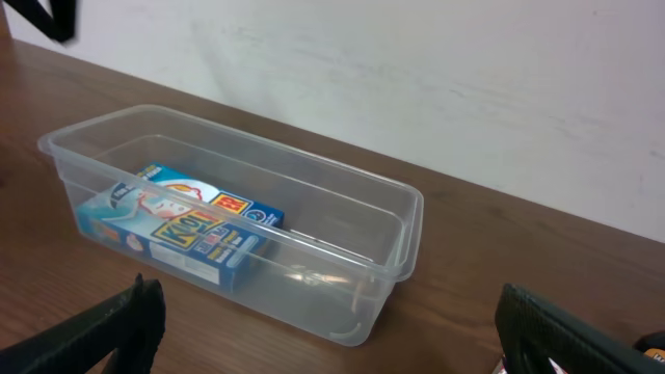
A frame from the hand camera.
Does the direction the gripper faces take it within 1.5 in of the container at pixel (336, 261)? Answer: no
Tell me whether the jaws would still fall short of the container once pushed 7 in along their axis. Answer: no
